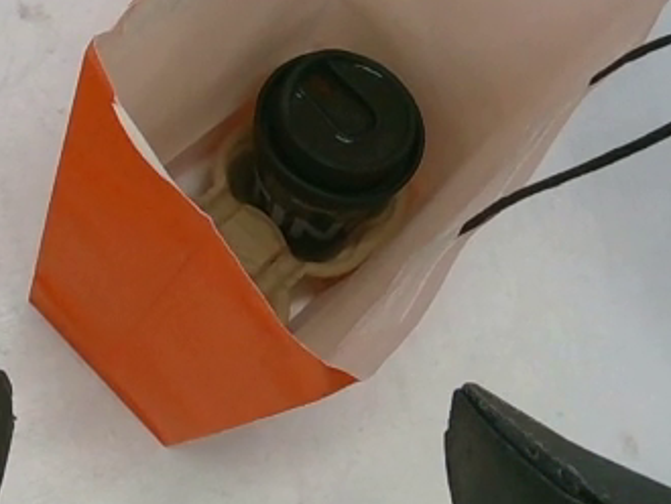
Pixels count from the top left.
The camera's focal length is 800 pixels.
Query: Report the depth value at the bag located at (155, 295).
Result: 26.1 centimetres.
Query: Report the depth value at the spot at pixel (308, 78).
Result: 40.4 centimetres.
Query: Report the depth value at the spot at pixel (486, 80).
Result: 39.9 centimetres.
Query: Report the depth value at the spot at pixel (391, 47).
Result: 42.7 centimetres.
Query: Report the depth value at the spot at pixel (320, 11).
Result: 42.1 centimetres.
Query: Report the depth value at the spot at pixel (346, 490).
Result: 46.4 centimetres.
